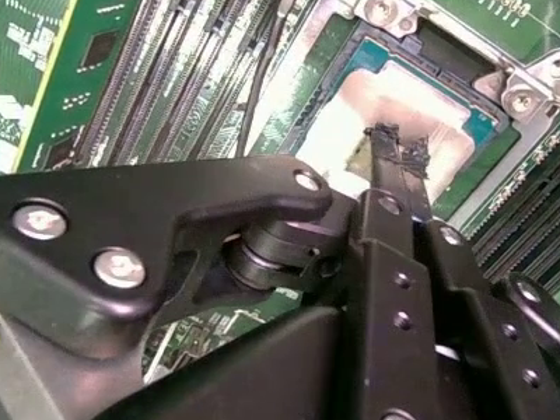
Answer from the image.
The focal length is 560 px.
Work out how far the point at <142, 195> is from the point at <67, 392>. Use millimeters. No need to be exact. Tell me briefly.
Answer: Close to 31 millimetres.
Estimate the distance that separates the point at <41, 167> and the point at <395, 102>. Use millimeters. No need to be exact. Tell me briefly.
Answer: I get 98 millimetres.
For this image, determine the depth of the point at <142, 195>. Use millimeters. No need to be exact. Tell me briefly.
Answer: It's 87 millimetres away.
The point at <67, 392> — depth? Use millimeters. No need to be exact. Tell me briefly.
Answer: Close to 66 millimetres.
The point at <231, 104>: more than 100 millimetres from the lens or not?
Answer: yes
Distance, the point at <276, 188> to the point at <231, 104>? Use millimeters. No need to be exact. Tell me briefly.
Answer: Looks like 65 millimetres.
